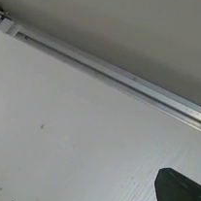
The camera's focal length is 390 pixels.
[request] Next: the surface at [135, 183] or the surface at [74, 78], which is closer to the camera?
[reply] That's the surface at [135, 183].
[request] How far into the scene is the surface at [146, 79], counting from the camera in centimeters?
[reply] The camera is 55.4 centimetres from the surface at [146, 79].
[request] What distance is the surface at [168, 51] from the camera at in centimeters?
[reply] Estimated at 47.1 centimetres.
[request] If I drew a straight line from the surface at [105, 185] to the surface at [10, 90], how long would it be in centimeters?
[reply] Somewhere around 20.1 centimetres.
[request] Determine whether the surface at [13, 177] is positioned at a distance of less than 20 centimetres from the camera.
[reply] No
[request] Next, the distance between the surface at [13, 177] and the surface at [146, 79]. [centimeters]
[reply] approx 22.9 centimetres
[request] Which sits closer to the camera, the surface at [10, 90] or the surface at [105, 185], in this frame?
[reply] The surface at [105, 185] is nearer the lens.
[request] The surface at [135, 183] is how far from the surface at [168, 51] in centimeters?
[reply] About 16.0 centimetres apart.
